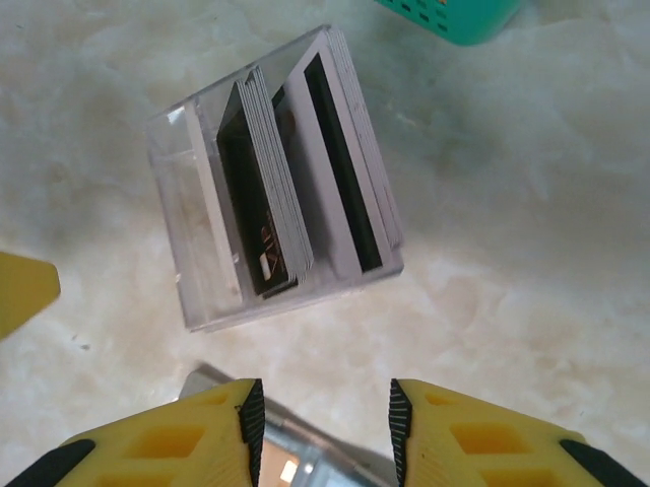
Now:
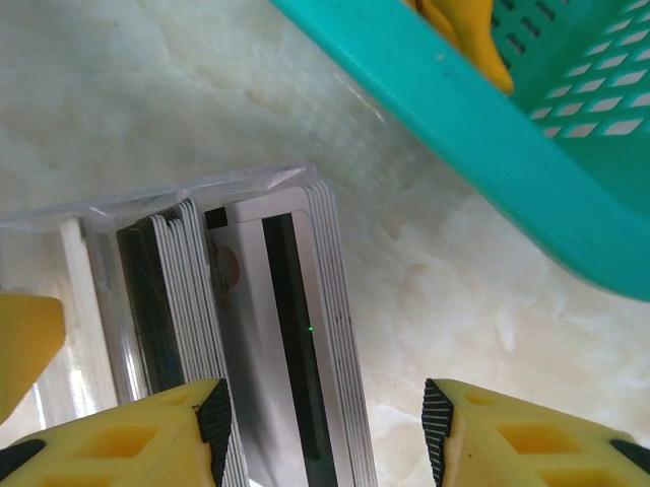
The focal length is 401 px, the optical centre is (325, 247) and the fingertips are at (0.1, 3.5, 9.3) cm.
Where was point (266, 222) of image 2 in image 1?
[306, 73]
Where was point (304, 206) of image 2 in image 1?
[326, 45]
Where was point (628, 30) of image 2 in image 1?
out of view
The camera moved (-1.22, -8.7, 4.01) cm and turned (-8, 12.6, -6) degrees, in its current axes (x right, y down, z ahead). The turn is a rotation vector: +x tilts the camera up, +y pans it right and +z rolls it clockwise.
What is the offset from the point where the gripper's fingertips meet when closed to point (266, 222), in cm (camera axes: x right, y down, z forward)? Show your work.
Same point in image 1: (306, 73)
Lens distortion: small
Corrected for the turn = (306, 73) rotated by (8, -12.6, 6) degrees = (234, -12)
Shift in y = -12 − 222 = -234 px
Pixels from centre = -12 − 247 = -259 px
Depth = (focal length × move down − pixels from centre × move ahead) ÷ shift = (401 × (-8.7) − (-259) × 4.01) ÷ (-234) = (-3488.7 − (-1038.59)) ÷ (-234) = -2450.11 ÷ (-234) = 10.5 cm
Right of the camera = (x − centre x) × depth ÷ focal length = (266 − 325) × 10.5 ÷ 401 = -1.5 cm
Down from the camera = (y − centre y) × depth ÷ focal length = (222 − 247) × 10.5 ÷ 401 = -0.7 cm
Offset = (right, down, depth) − fingertips = (-1.5, -0.7, 10.5) − (0.1, 3.5, 9.3) = (-1.6, -4.2, 1.2) cm
Between the fingers? no
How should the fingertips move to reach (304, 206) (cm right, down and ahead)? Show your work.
Same point in image 1: (326, 45)
Lens distortion: small
Corrected for the turn = (326, 45) rotated by (8, -12.6, 6) degrees = (259, -39)
Shift in y = -39 − 206 = -245 px
Pixels from centre = -39 − 247 = -286 px
Depth = (focal length × move down − pixels from centre × move ahead) ÷ shift = (401 × (-8.7) − (-286) × 4.01) ÷ (-245) = (-3488.7 − (-1146.86)) ÷ (-245) = -2341.84 ÷ (-245) = 9.6 cm
Right of the camera = (x − centre x) × depth ÷ focal length = (304 − 325) × 9.6 ÷ 401 = -0.5 cm
Down from the camera = (y − centre y) × depth ÷ focal length = (206 − 247) × 9.6 ÷ 401 = -1.0 cm
Offset = (right, down, depth) − fingertips = (-0.5, -1.0, 9.6) − (0.1, 3.5, 9.3) = (-0.6, -4.5, 0.3) cm
Between the fingers? no
